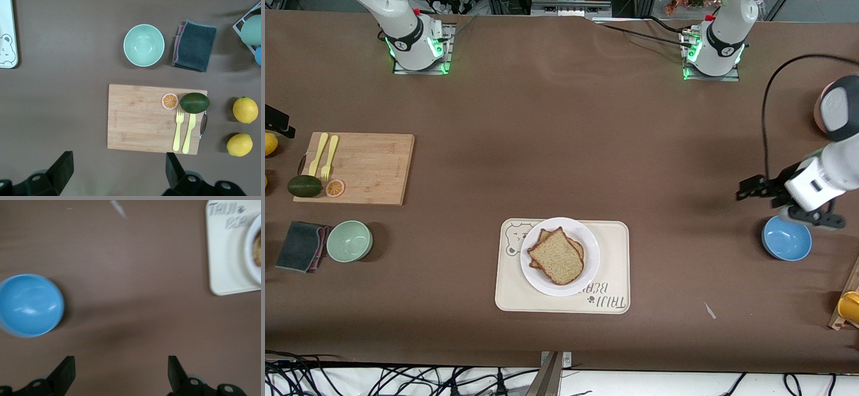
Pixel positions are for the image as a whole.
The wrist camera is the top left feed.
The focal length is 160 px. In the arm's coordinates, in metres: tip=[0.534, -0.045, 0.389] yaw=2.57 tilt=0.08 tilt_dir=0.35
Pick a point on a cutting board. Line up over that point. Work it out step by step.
Cutting board: at (155, 118)
Going straight down, the gripper lands at: (132, 95)
Gap right in the image ≈ 0.076 m
Gap up in the image ≈ -0.079 m
Image right, in the arm's axes = (cos(yaw), sin(yaw)) = (cos(2.57), sin(2.57)) = (-0.841, 0.541)
Image up, in the arm's axes = (-sin(yaw), cos(yaw)) = (-0.541, -0.841)
Move = gap right × image right + gap up × image up = 0.076 × (-0.841, 0.541) + (-0.079) × (-0.541, -0.841) = (-0.021, 0.108) m
Target = tip + move = (0.534, -0.045) + (-0.021, 0.108) = (0.513, 0.063) m
Length of the move = √((-0.021)² + 0.108²) = 0.110 m
Lined up already (within 0.02 m)? 0.110 ≥ 0.02, so no
